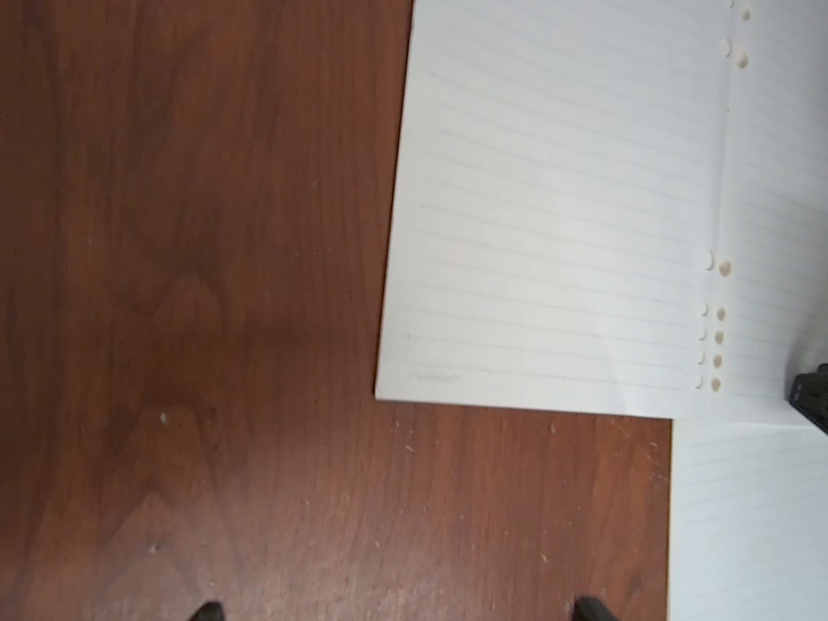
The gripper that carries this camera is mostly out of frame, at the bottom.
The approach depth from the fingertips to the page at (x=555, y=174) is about 13cm.
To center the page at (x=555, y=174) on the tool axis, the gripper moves 5cm right and 5cm up.
